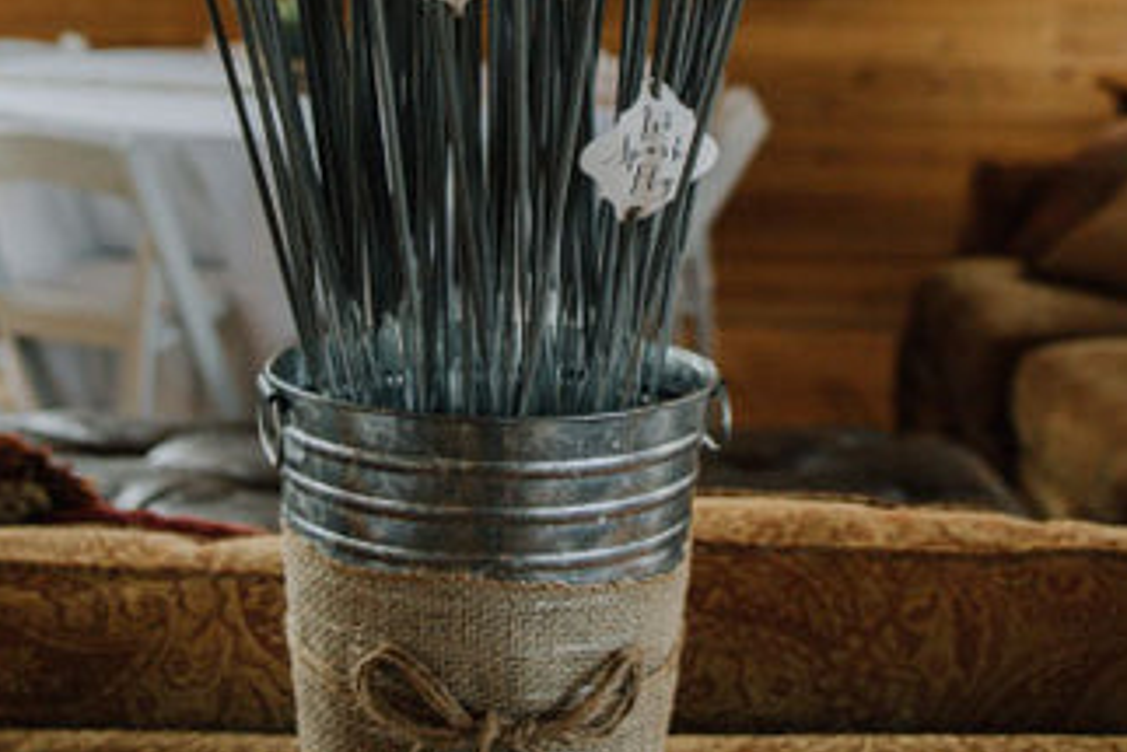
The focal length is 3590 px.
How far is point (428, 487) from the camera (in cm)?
169.3
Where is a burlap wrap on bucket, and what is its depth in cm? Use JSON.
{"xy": [481, 683], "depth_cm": 169.6}
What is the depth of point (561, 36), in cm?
176.0
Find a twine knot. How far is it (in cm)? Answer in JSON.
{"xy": [491, 729], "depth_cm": 168.8}
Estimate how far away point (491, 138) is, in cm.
176.5
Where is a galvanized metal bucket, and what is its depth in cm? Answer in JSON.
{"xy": [481, 533], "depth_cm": 169.1}
